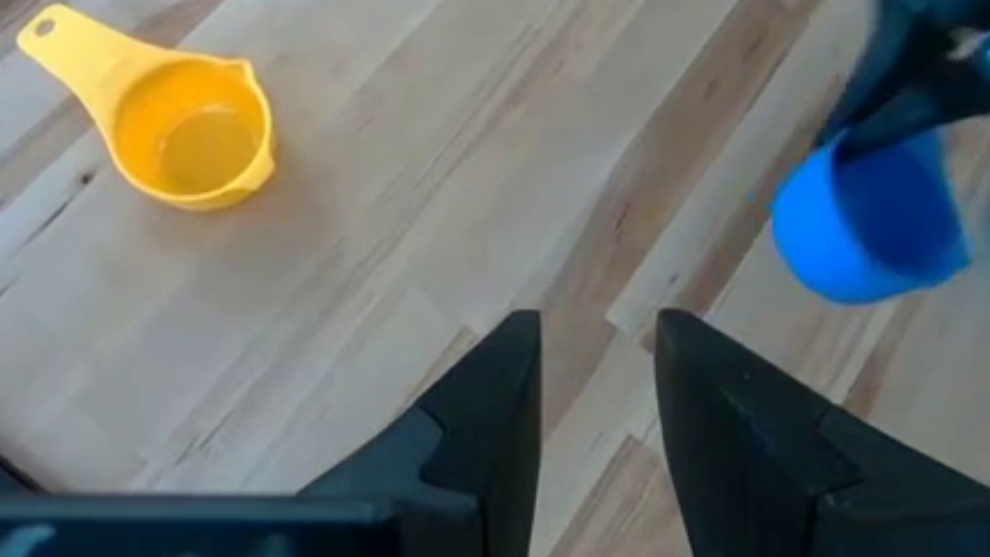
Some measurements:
check: width of the blue cup located at <867, 221> < 4 centimeters? Return a boolean. Answer: false
